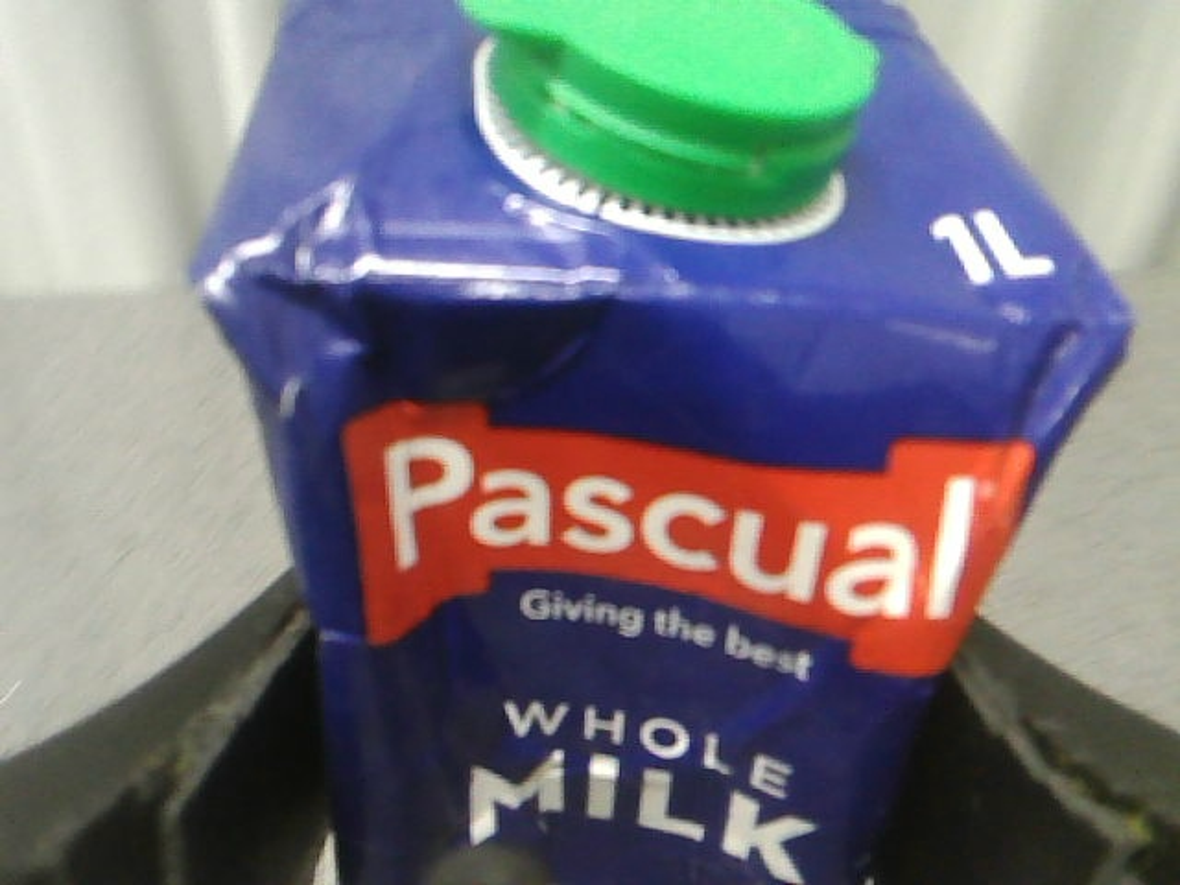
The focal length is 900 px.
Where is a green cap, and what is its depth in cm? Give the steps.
Pixel: (690, 106)
Edge pixels: (504, 108), (860, 108)
Apparent size = 860 - 504 = 356 px
Real size ≈ 2.5 cm
Distance from the camera = focal length × real size / apparent size = 900 × 2.5 / 356 = 6.3 cm
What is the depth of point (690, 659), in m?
0.073
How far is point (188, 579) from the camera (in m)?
0.348
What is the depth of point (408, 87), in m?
0.071
